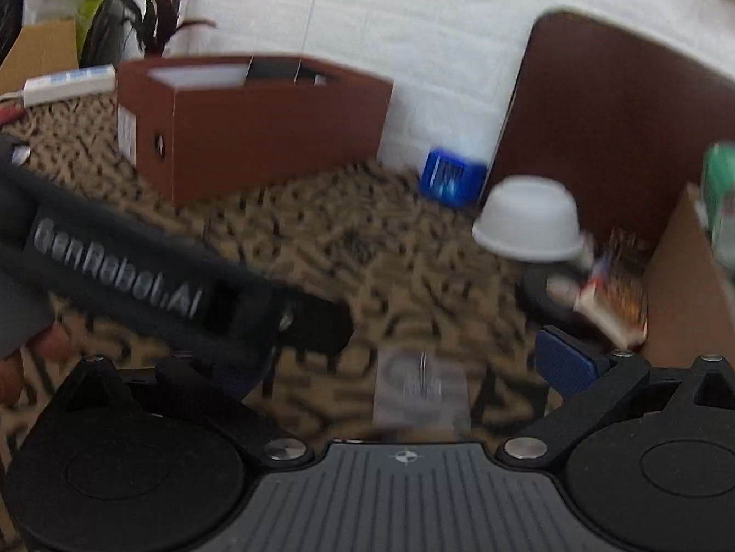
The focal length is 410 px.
Operator: If this photo were flipped vertically, which side would the cardboard box at (x=692, y=316) be on, left or right?
Robot: right
Operator: Suppose someone pokes the cardboard box at (x=692, y=316) so it slides left in the picture; does it go toward the centre or away from the centre of the frame?
Robot: toward the centre
